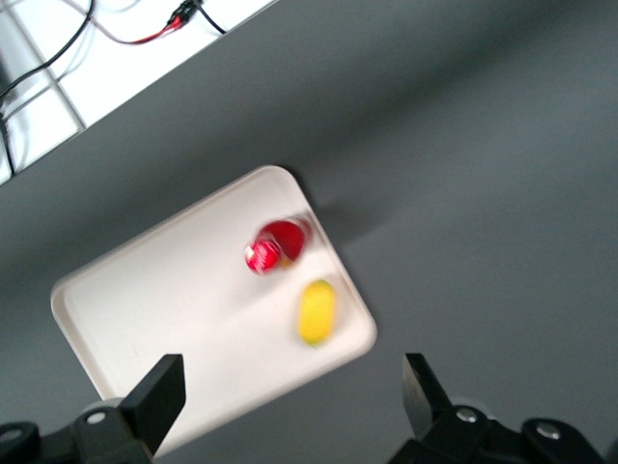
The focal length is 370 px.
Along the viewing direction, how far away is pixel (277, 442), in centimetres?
about 51.2 centimetres
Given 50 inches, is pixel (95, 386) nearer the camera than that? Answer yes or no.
yes
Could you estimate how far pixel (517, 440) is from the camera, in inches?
about 3.6 inches
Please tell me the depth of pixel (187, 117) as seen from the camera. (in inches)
about 19.0 inches
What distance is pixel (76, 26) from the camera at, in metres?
about 0.486 metres
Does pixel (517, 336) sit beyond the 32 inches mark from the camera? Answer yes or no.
no
